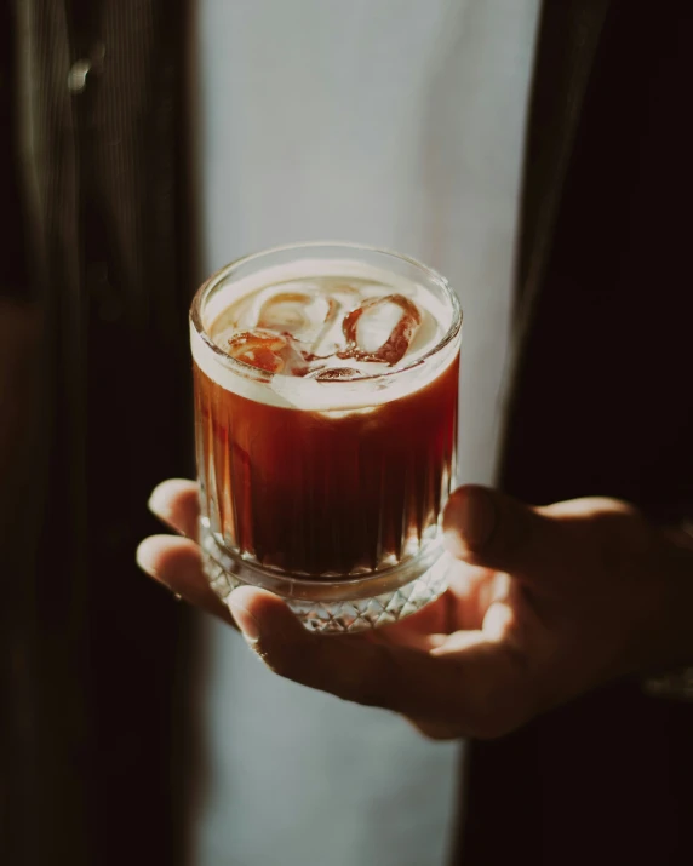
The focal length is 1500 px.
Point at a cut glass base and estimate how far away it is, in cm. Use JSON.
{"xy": [336, 594], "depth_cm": 47.3}
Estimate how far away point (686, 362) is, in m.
0.595
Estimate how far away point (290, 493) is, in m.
0.454
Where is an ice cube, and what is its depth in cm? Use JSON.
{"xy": [381, 328], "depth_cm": 46.6}
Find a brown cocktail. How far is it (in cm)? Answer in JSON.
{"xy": [326, 430], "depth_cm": 44.1}
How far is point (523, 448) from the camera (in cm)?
60.5
